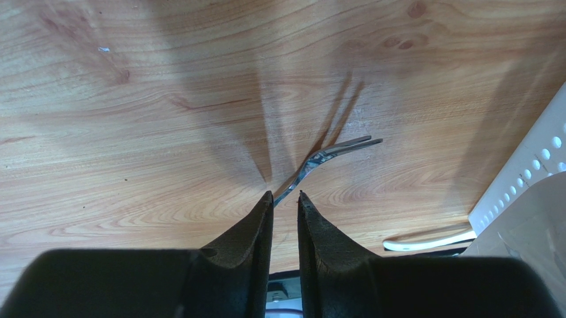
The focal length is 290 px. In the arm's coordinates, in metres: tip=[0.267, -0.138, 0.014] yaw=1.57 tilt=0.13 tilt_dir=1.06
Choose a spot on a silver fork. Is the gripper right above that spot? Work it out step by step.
Silver fork: pixel (329, 153)
Going straight down, the gripper lands at: (284, 184)
Error right in the image ~ 0.021 m
Error up in the image ~ 0.027 m
Image right, in the arm's axes = (cos(yaw), sin(yaw)) = (cos(1.57), sin(1.57)) = (0.001, 1.000)
Image up, in the arm's axes = (-sin(yaw), cos(yaw)) = (-1.000, 0.001)
Move = error right * image right + error up * image up = 0.021 * (0.001, 1.000) + 0.027 * (-1.000, 0.001) = (-0.027, 0.021) m
Goal = tip + move = (0.267, -0.138) + (-0.027, 0.021) = (0.240, -0.117) m
Distance to move = sqrt((-0.027)**2 + 0.021**2) = 0.034 m
Lined up (within 0.02 m)? 0.034 >= 0.02, so no
